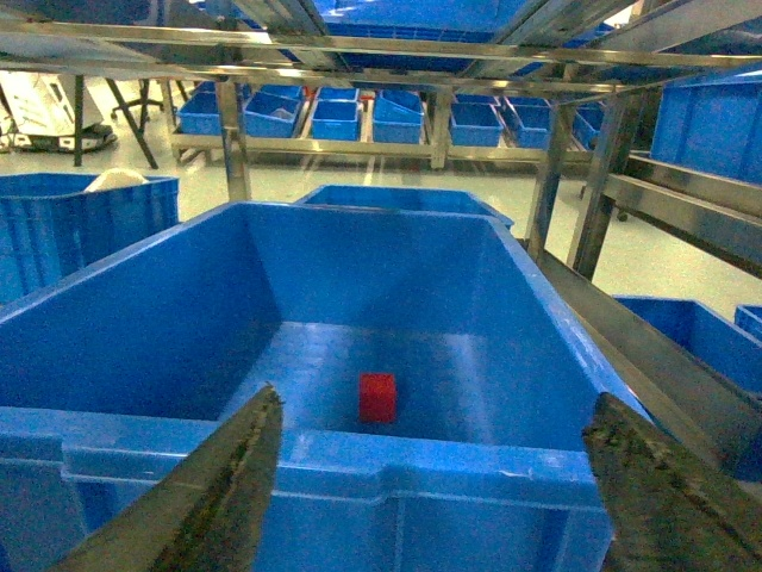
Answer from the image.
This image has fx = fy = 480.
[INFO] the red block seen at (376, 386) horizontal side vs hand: Left
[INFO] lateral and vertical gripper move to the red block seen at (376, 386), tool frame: 0.029m left, 0.243m down
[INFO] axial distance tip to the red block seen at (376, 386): 0.285m
